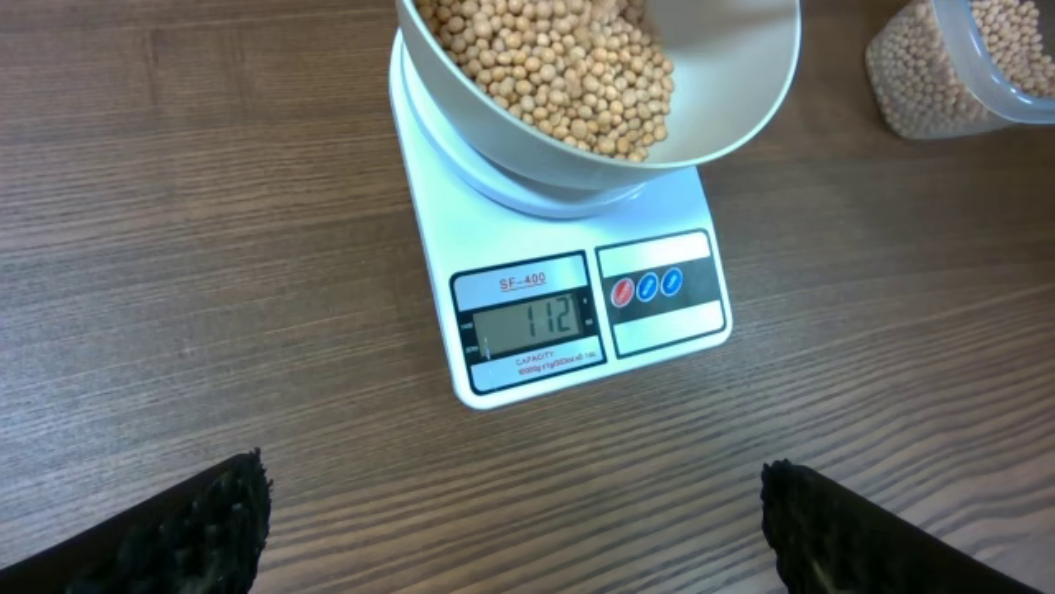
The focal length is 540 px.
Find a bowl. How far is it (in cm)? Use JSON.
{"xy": [731, 40], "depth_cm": 24.4}
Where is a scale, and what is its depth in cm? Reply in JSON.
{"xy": [581, 291], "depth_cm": 25.7}
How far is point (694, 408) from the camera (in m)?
0.285
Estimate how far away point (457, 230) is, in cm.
24.1
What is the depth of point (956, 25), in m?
0.303
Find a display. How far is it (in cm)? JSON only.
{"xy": [518, 327], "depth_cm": 24.6}
